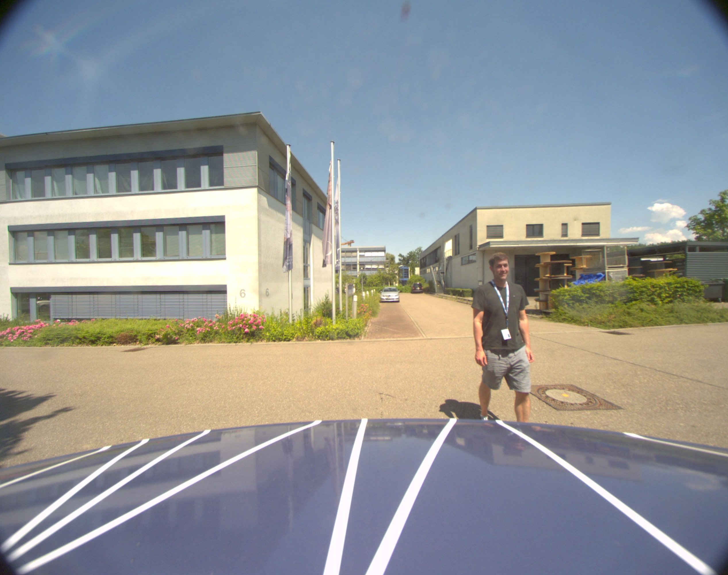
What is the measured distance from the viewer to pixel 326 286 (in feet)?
75.4

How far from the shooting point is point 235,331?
813 centimetres

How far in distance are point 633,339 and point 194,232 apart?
1698 cm

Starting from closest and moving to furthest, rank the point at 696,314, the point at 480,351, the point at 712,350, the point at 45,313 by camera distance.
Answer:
the point at 480,351 < the point at 712,350 < the point at 696,314 < the point at 45,313

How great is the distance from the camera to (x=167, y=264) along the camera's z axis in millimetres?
12540

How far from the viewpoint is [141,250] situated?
13.0 meters

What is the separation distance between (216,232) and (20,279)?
37.0 ft

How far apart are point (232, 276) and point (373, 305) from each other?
7.13 metres

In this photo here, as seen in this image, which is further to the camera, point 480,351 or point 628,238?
point 628,238

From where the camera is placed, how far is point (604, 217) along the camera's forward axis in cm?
2528

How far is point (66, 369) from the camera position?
653 centimetres

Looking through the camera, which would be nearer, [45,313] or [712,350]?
[712,350]

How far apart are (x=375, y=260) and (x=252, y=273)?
49.1 metres

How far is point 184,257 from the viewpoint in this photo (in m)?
12.6

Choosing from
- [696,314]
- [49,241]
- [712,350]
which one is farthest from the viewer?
[49,241]

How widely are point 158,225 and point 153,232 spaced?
1.51ft

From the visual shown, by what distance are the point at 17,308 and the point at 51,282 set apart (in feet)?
9.40

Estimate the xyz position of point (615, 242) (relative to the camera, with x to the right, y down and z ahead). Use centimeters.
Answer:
(2161, -387, 2247)

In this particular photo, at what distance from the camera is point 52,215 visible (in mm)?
13300

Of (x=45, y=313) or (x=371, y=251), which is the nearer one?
(x=45, y=313)

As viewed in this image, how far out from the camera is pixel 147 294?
12.8m

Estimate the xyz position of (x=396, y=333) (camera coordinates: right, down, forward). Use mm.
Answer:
(1150, 1622, 9174)

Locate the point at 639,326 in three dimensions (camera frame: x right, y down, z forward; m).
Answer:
(8.56, 1.22, 8.13)
